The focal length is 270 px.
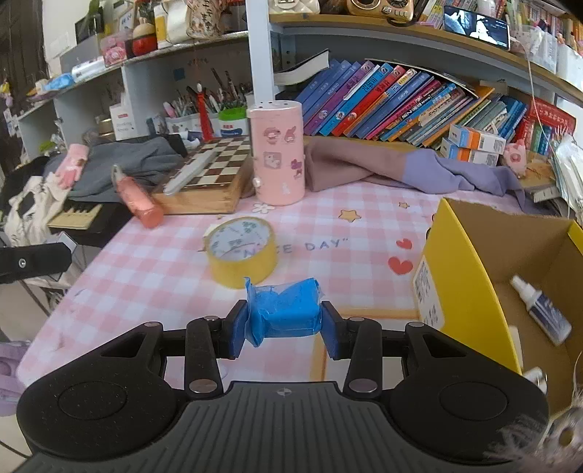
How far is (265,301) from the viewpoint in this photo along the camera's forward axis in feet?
0.415

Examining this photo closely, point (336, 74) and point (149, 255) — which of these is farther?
point (336, 74)

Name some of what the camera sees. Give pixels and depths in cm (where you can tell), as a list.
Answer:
- yellow box [470,302]: 15.6 cm
- blue wrapped block [286,309]: 12.1 cm
- small white bottle [543,309]
- tape roll [241,251]: 29.6 cm

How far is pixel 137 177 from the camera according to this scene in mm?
457

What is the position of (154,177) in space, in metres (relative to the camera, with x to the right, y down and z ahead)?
(-0.246, -0.126, 0.474)

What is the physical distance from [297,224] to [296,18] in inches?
15.27

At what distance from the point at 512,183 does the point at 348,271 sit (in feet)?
1.534

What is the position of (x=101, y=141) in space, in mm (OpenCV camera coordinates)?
(-633, -355, 752)

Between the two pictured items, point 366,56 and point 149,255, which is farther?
point 366,56

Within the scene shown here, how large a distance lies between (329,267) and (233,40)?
66.3 cm

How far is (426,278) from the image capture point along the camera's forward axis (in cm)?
24.3

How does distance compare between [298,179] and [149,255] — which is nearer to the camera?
[149,255]

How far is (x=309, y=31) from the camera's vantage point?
1.520ft

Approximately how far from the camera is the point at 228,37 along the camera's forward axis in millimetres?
463

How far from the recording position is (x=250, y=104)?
0.560m

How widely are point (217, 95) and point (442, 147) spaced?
0.606 m

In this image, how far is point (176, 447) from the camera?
37 mm

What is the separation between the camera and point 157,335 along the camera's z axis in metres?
0.078
